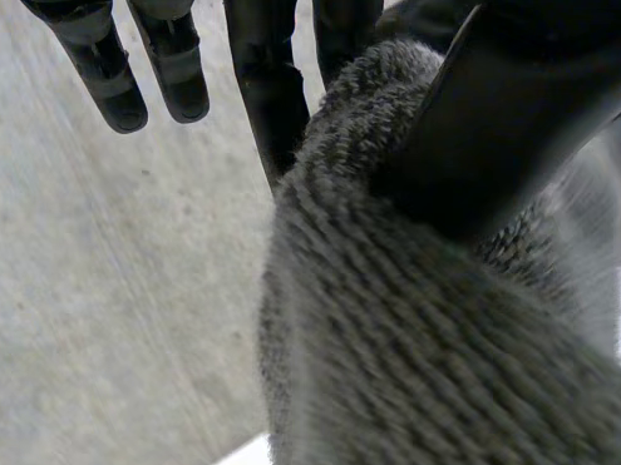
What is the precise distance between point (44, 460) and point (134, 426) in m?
0.110

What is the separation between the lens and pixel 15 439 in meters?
0.609

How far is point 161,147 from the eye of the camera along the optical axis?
73.6 centimetres

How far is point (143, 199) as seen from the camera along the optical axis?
0.715 meters

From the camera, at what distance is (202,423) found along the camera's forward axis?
706 mm

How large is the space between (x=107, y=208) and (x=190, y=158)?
0.459ft

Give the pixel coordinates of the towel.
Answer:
(459, 366)

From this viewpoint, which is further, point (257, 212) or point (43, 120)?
point (257, 212)

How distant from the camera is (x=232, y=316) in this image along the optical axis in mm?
747

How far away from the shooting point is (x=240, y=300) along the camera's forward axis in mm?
755

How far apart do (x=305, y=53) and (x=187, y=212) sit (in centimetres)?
35.0

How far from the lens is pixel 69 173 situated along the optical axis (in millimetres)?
679

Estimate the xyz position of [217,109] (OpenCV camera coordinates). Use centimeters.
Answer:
(-14.3, -19.0, 78.1)

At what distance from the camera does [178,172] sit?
0.741 m

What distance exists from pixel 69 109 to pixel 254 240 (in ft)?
1.021

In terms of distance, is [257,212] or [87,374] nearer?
[87,374]

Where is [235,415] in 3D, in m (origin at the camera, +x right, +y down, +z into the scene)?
(-0.112, 0.274, 0.726)
